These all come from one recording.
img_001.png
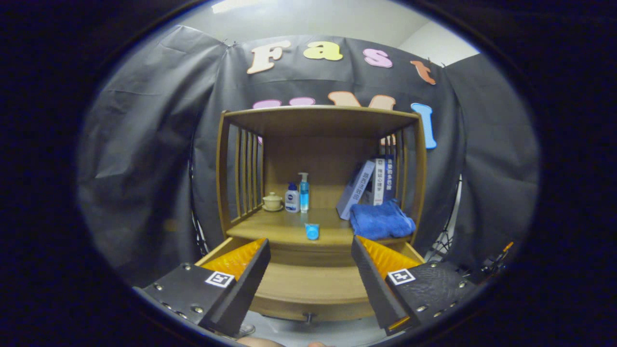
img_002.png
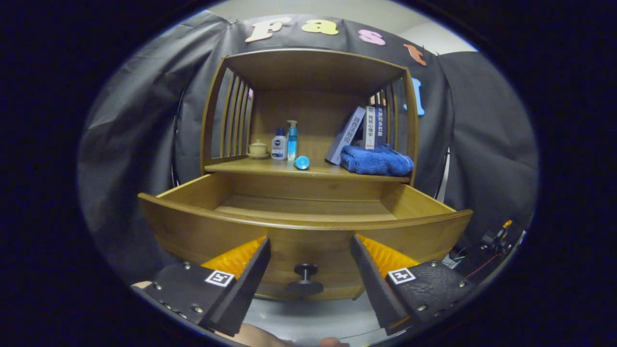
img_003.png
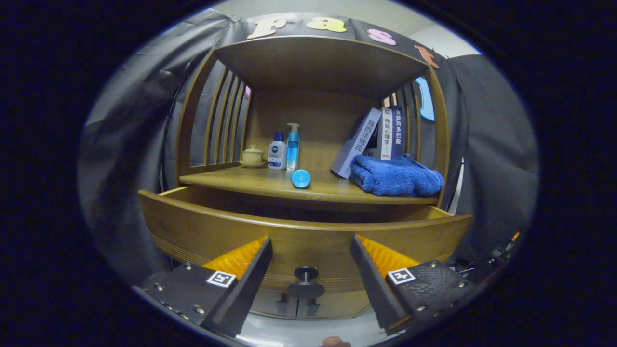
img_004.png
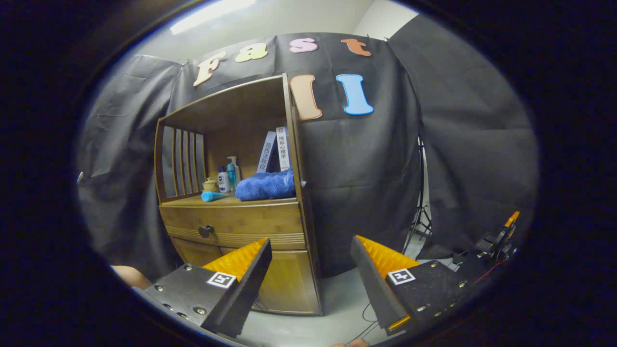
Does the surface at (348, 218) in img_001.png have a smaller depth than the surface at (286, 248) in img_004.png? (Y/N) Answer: N
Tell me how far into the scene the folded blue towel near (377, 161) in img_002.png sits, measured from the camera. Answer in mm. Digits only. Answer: 347
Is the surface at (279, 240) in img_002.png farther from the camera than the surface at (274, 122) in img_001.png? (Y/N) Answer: N
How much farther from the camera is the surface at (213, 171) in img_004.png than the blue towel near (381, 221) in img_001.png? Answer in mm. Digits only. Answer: 364
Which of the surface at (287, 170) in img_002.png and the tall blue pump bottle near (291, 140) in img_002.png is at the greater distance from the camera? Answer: tall blue pump bottle near (291, 140) in img_002.png
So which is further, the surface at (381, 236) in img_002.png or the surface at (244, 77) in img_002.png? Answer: surface at (244, 77) in img_002.png
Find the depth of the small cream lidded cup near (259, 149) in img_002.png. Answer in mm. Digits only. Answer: 579
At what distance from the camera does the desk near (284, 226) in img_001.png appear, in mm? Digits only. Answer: 483
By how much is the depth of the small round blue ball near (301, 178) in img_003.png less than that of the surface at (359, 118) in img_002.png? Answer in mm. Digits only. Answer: 241
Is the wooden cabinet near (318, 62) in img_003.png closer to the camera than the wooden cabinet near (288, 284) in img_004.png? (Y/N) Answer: Y
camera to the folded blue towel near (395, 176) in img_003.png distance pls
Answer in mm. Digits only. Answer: 245
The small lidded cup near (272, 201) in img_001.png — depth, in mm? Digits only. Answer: 632
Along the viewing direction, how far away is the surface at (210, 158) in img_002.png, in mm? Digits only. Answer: 354
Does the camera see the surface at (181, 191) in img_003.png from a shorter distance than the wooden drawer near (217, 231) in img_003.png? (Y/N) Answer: N
